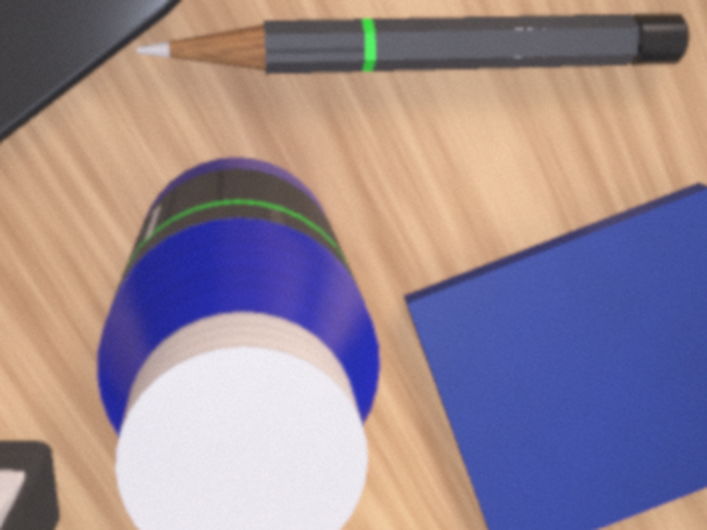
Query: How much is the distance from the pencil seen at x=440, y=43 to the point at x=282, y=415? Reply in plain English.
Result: The Euclidean distance from the pencil seen at x=440, y=43 to the point at x=282, y=415 measures 106 millimetres.
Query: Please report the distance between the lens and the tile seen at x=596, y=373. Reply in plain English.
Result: The distance between the lens and the tile seen at x=596, y=373 is 225 millimetres.
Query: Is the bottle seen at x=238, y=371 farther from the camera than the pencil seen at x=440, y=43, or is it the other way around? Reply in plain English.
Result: Ranking the bottle seen at x=238, y=371 and the pencil seen at x=440, y=43 by depth, the farther comes out as the pencil.
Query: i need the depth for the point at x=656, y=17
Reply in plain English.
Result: The point at x=656, y=17 appears at a camera distance of 204 millimetres.
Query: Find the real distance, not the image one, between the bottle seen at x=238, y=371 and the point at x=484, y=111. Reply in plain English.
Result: Measured in 3D, the distance from the bottle seen at x=238, y=371 to the point at x=484, y=111 is 116 millimetres.
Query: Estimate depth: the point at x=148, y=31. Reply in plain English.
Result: The z-distance from the camera to the point at x=148, y=31 is 200 millimetres.
